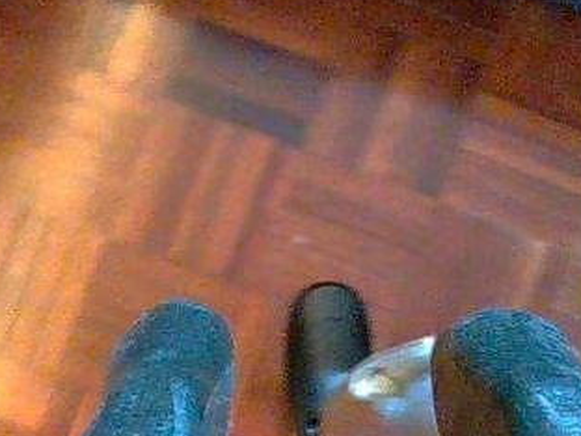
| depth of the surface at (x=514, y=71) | 68.7cm |
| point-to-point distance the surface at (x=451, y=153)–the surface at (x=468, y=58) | 8.6cm |
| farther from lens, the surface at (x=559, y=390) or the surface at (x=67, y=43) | the surface at (x=67, y=43) |
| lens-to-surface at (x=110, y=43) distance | 67.1cm |
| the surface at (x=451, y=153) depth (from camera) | 67.7cm |
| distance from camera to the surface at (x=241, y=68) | 67.5cm |
